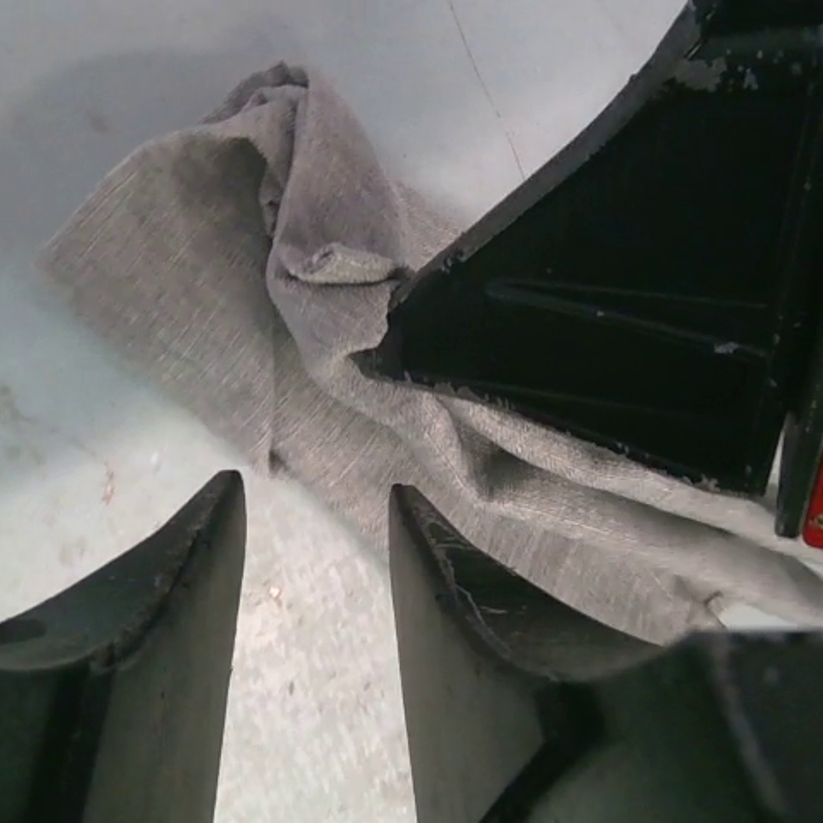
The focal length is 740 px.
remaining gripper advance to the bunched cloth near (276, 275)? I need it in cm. 4.1 cm
